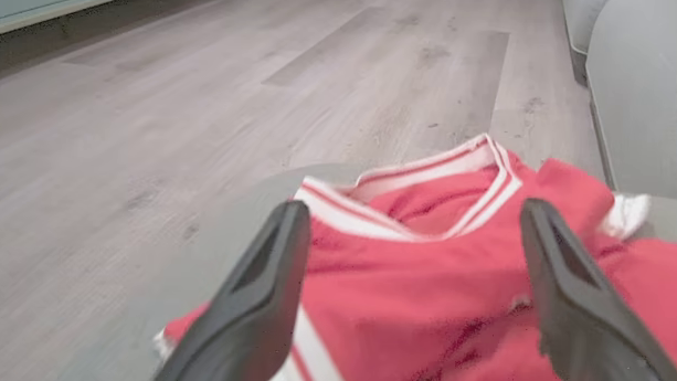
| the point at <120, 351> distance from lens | 0.29 m |
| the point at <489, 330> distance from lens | 0.21 m |
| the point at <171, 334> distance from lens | 0.29 m |
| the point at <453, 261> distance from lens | 0.22 m |
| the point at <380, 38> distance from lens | 2.18 m |
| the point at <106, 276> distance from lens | 0.92 m |
